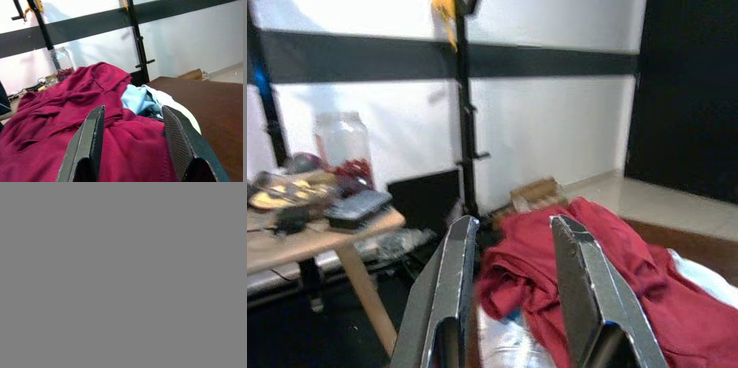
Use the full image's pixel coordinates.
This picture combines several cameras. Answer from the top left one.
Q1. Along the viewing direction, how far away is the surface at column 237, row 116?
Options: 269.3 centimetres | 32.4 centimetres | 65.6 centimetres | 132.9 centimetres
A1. 32.4 centimetres

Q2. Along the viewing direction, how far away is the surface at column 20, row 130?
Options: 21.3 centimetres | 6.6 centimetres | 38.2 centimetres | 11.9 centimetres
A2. 21.3 centimetres

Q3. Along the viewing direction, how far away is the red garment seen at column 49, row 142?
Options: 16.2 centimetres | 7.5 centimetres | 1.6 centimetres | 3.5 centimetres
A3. 16.2 centimetres

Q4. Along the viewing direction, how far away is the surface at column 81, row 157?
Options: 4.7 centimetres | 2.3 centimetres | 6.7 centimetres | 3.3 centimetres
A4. 6.7 centimetres

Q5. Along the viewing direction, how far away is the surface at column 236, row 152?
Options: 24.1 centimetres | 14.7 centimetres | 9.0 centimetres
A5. 24.1 centimetres

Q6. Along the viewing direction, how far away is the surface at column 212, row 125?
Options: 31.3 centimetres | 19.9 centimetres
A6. 31.3 centimetres

